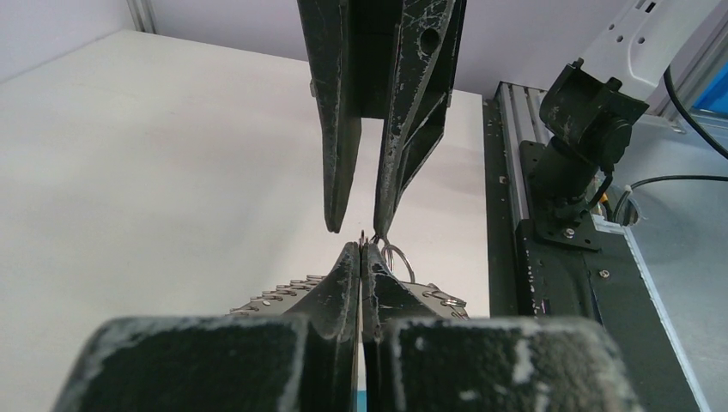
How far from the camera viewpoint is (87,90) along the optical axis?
21.29 inches

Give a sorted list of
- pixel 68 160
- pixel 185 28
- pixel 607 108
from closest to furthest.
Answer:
pixel 607 108
pixel 68 160
pixel 185 28

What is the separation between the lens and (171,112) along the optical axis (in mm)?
521

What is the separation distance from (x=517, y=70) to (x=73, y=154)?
2.280 ft

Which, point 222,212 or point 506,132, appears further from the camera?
point 506,132

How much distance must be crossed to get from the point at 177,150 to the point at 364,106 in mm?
361

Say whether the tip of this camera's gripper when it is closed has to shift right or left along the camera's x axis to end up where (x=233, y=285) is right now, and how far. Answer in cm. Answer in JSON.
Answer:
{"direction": "left", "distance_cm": 11.7}

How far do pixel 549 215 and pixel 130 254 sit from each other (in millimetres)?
435

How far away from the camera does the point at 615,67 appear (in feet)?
1.124

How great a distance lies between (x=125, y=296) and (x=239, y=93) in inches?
14.51

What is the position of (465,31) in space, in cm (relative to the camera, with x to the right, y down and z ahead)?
(17.4, -31.4, 65.0)

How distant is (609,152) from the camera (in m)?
0.372

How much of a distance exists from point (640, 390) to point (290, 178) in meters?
0.388

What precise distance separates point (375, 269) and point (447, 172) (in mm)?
391

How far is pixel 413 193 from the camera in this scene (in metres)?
0.444

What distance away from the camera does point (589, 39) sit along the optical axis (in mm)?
618

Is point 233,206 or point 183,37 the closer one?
point 233,206

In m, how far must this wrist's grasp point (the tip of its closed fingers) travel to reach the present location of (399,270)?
0.216

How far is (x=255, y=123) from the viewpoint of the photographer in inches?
20.57

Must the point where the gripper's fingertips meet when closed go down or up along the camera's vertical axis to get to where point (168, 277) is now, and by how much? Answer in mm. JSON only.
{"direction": "down", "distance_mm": 44}

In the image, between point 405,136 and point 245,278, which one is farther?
point 245,278

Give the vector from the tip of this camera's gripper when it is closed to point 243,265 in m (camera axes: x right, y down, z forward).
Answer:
(-0.113, 0.035, 0.196)

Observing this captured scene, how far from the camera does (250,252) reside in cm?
35.7

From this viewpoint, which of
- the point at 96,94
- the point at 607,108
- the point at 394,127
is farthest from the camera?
the point at 96,94

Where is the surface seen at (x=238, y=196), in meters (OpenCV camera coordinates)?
(-0.143, -0.015, 0.411)

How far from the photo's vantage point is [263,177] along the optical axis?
440 mm

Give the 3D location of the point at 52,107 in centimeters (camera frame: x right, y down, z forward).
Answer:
(-42.9, -13.9, 50.0)
